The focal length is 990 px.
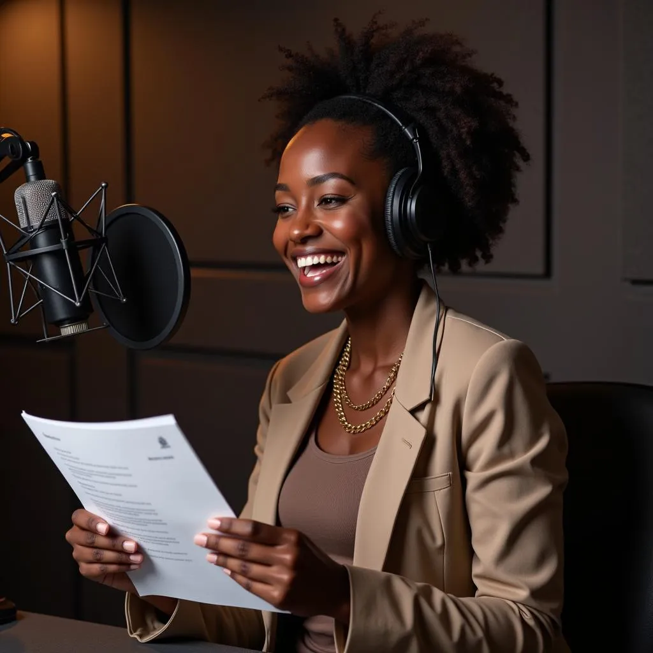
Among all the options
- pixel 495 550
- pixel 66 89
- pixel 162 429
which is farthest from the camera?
pixel 66 89

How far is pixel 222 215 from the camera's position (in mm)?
2590

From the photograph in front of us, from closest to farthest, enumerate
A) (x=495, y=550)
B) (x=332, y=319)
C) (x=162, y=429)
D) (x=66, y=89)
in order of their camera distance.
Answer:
(x=162, y=429)
(x=495, y=550)
(x=332, y=319)
(x=66, y=89)

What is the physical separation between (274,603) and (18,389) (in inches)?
87.8

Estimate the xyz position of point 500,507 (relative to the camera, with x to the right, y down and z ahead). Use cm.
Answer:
(21, 21, 118)

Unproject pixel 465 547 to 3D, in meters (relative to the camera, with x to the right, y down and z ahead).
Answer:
(0.17, 0.28, 1.25)

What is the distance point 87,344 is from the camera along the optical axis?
2846 millimetres

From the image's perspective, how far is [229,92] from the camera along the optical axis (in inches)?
100

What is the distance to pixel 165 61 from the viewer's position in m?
2.66

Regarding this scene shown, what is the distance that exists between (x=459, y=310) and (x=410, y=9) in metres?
0.66

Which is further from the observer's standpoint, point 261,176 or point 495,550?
point 261,176

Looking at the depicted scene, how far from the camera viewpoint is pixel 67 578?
9.74ft

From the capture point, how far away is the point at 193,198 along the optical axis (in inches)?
104

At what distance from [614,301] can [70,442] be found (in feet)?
4.10

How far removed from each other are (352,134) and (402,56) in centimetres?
14

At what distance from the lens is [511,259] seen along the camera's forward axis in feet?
6.79

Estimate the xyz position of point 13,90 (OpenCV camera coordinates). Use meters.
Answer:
(-0.94, -0.71, 2.98)

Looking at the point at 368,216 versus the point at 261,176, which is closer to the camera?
the point at 368,216

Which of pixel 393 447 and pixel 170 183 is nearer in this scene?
pixel 393 447

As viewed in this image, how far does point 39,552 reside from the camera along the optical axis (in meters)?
3.03

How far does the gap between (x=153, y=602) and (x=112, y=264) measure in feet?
1.51

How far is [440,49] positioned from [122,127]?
1545 millimetres

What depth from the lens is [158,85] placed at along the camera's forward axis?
2.68 m
